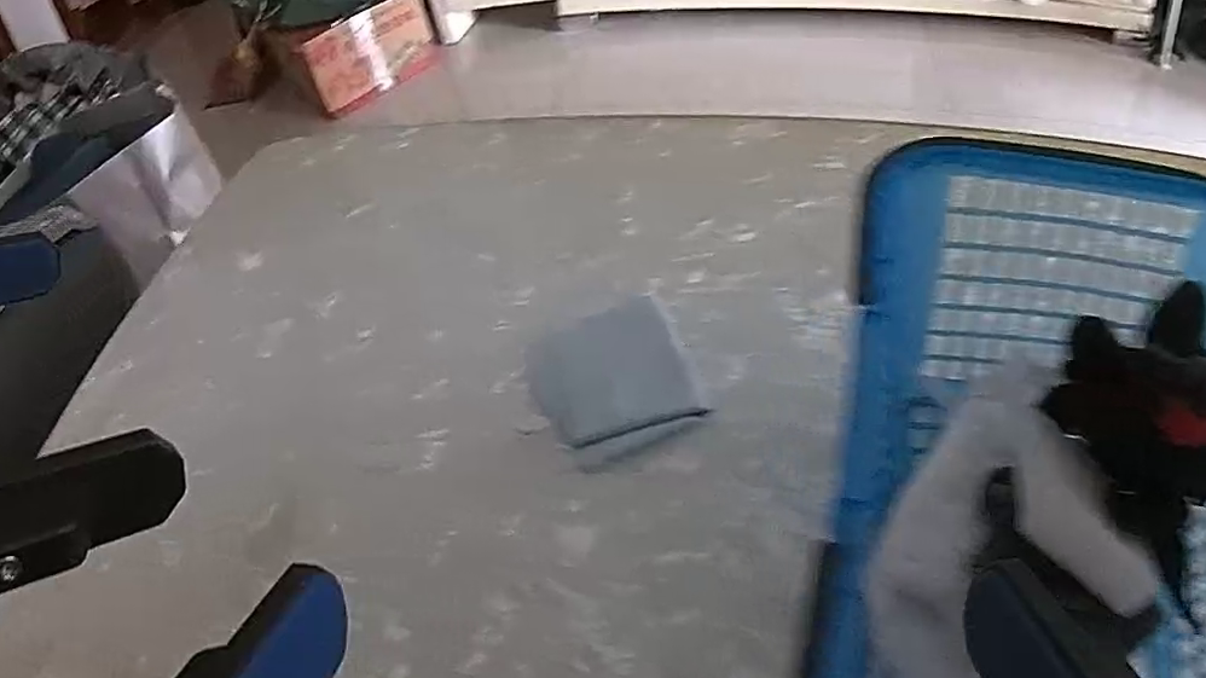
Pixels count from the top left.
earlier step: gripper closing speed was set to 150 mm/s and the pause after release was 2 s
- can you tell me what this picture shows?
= a robot's grippers are over a grey speckled table with a folded grey-blue cloth in the middle and a blue basket with soft black and light grey things at the right.
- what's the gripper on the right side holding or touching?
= it seems to be at a soft, light grey item next to something black.
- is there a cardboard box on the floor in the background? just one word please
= yes
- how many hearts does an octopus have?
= an octopus has three hearts.
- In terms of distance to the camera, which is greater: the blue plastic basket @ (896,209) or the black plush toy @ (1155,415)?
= blue plastic basket
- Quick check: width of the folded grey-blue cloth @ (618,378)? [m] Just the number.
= 0.079
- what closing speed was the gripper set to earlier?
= the gripper closing speed was set to 150 mm/s.
